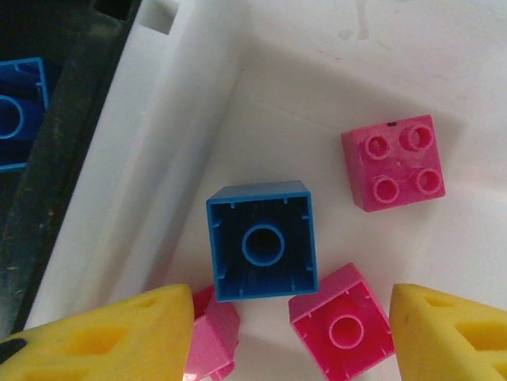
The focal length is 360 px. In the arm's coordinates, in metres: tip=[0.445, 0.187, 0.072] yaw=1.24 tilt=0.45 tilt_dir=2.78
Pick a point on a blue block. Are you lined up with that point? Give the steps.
Blue block: pixel (260, 222)
Spot straight below the gripper: (291, 281)
Offset right in the image ≈ -0.009 m
Offset up in the image ≈ 0.017 m
Image right, in the arm's axes = (cos(yaw), sin(yaw)) = (cos(1.24), sin(1.24)) = (0.325, 0.946)
Image up, in the arm's axes = (-sin(yaw), cos(yaw)) = (-0.946, 0.325)
Move = offset right × image right + offset up × image up = -0.009 × (0.325, 0.946) + 0.017 × (-0.946, 0.325) = (-0.019, -0.003) m
Goal = tip + move = (0.445, 0.187) + (-0.019, -0.003) = (0.426, 0.184) m
Length of the move = √((-0.019)² + (-0.003)²) = 0.019 m
Lined up (within 0.02 m)? 0.019 < 0.02, so yes
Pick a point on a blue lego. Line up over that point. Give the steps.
Blue lego: pixel (27, 79)
Spot straight below the gripper: (291, 281)
Offset right in the image ≈ -0.087 m
Offset up in the image ≈ 0.064 m
Image right, in the arm's axes = (cos(yaw), sin(yaw)) = (cos(1.24), sin(1.24)) = (0.325, 0.946)
Image up, in the arm's axes = (-sin(yaw), cos(yaw)) = (-0.946, 0.325)
Move = offset right × image right + offset up × image up = -0.087 × (0.325, 0.946) + 0.064 × (-0.946, 0.325) = (-0.089, -0.062) m
Goal = tip + move = (0.445, 0.187) + (-0.089, -0.062) = (0.356, 0.125) m
Length of the move = √((-0.089)² + (-0.062)²) = 0.108 m
Lined up already (within 0.02 m)? 0.108 ≥ 0.02, so no
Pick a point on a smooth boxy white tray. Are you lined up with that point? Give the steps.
Smooth boxy white tray: pixel (264, 52)
Spot straight below the gripper: (291, 281)
Offset right in the image ≈ -0.009 m
Offset up in the image ≈ 0.082 m
Image right, in the arm's axes = (cos(yaw), sin(yaw)) = (cos(1.24), sin(1.24)) = (0.325, 0.946)
Image up, in the arm's axes = (-sin(yaw), cos(yaw)) = (-0.946, 0.325)
Move = offset right × image right + offset up × image up = -0.009 × (0.325, 0.946) + 0.082 × (-0.946, 0.325) = (-0.080, 0.018) m
Goal = tip + move = (0.445, 0.187) + (-0.080, 0.018) = (0.365, 0.205) m
Length of the move = √((-0.080)² + 0.018²) = 0.082 m
Lined up (within 0.02 m)? 0.082 ≥ 0.02, so no
